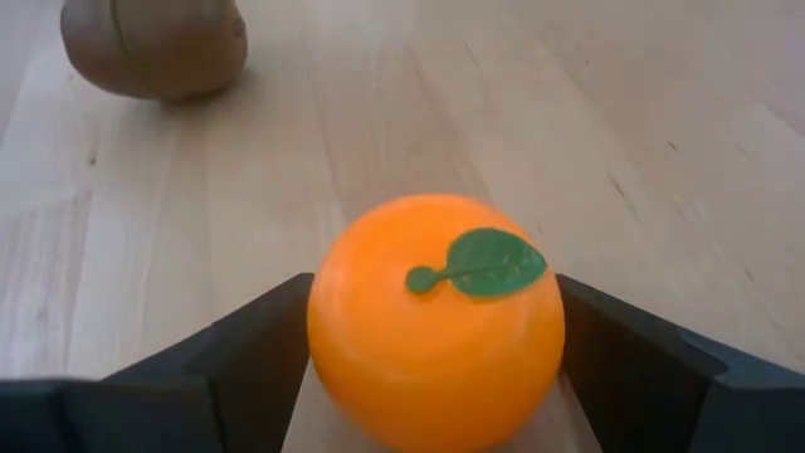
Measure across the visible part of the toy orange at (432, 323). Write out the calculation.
Real size ≈ 4.7 cm
Edges: (308, 323), (562, 323)
Size in pixels = 562 − 308 = 254 px
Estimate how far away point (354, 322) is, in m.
0.071
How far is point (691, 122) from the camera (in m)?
0.133
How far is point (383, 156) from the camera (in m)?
0.147
